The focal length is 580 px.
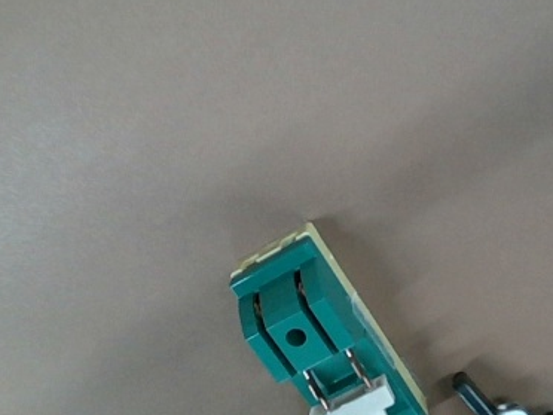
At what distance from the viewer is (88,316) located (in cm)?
30.7

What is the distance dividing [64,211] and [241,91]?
10.6 cm

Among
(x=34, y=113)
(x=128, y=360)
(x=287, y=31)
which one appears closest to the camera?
(x=287, y=31)

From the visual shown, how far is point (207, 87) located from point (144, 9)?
4.1cm

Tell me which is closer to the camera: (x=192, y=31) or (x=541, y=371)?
(x=192, y=31)

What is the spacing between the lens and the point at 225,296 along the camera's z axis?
295 mm

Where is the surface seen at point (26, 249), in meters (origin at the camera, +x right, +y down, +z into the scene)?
(-0.123, 0.021, 0.300)

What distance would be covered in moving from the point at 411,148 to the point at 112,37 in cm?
14.1

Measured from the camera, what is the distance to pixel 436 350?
0.291 meters

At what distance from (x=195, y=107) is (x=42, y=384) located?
0.176 meters

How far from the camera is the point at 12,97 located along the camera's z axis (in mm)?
277

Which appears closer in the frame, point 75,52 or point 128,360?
point 75,52

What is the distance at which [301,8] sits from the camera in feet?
0.817

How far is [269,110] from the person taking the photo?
26.4 centimetres

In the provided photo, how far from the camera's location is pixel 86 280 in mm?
301

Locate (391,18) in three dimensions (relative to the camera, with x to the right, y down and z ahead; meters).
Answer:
(0.050, -0.081, 0.246)

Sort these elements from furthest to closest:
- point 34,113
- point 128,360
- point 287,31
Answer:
1. point 128,360
2. point 34,113
3. point 287,31

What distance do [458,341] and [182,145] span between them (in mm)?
169

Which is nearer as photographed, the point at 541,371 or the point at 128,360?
the point at 541,371

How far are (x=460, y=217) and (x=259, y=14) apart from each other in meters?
0.130

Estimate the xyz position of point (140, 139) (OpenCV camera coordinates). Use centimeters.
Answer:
(-6.2, -3.1, 27.5)

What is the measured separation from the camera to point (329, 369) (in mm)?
262

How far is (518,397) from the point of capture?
29.5 cm
